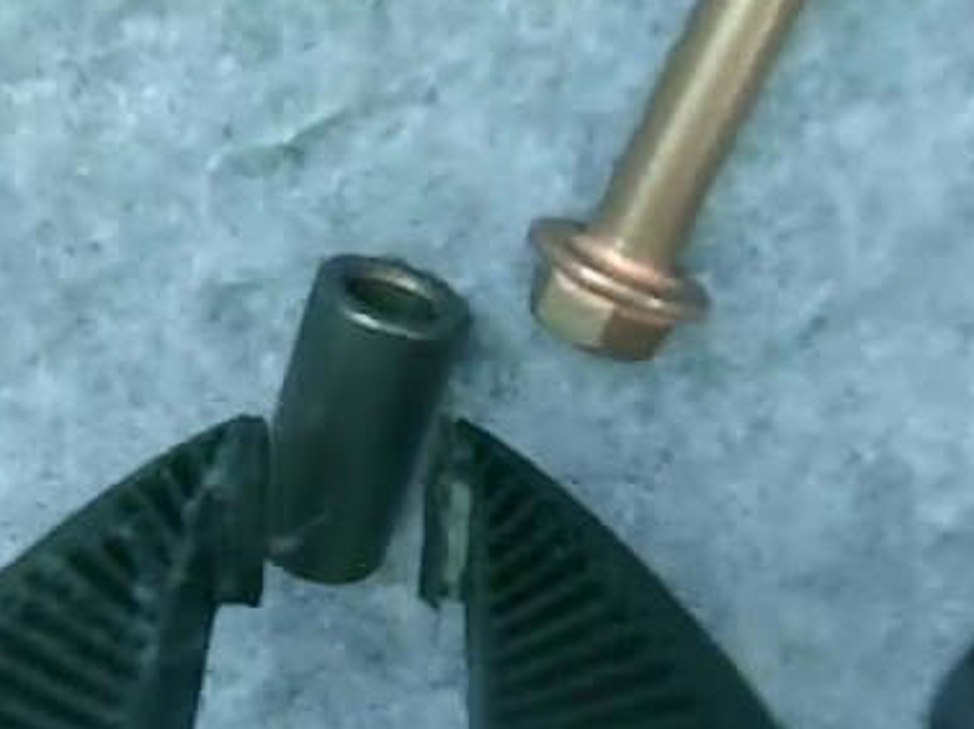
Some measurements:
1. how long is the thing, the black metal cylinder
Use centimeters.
3.6 cm.
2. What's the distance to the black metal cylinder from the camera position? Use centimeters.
12.1 cm.
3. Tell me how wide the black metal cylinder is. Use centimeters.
1.6 cm.
